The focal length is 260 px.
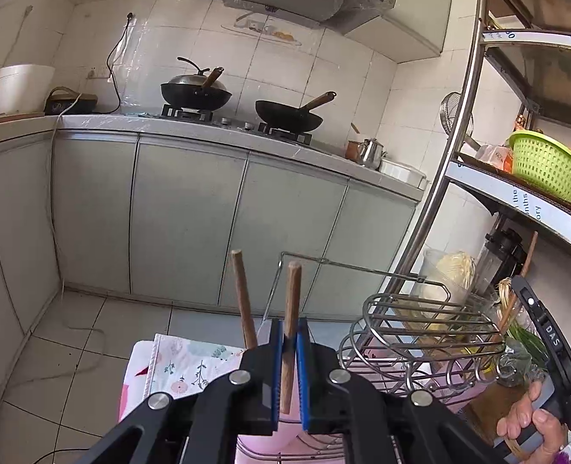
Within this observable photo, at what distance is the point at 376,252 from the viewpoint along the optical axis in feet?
3.793

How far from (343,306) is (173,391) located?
1.095 meters

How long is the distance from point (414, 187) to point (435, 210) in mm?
581

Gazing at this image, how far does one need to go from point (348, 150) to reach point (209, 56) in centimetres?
93.4

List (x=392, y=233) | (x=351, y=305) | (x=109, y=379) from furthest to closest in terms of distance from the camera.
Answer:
(x=351, y=305) → (x=392, y=233) → (x=109, y=379)

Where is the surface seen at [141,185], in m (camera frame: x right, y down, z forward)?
(-0.504, -0.176, 0.819)

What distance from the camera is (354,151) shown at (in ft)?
4.365

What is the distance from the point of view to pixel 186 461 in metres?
0.039

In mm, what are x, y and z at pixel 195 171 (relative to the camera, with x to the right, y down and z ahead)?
(-307, -212, 851)

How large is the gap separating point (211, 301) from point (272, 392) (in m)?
1.091

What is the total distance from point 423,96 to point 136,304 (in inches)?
68.04

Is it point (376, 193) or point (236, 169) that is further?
point (376, 193)

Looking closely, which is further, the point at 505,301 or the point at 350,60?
the point at 350,60

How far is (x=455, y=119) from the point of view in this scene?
48.8 cm

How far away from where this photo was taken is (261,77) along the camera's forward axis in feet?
4.084

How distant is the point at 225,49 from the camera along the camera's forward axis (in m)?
1.134

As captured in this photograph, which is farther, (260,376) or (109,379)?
(109,379)

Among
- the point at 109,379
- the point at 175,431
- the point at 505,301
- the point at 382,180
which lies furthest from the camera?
the point at 382,180

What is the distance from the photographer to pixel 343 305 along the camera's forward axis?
1254 millimetres

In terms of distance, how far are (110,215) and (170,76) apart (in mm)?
821

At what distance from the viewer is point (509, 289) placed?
43.5cm

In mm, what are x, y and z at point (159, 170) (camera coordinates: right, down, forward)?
(-431, -221, 817)

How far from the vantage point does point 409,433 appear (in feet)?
0.166
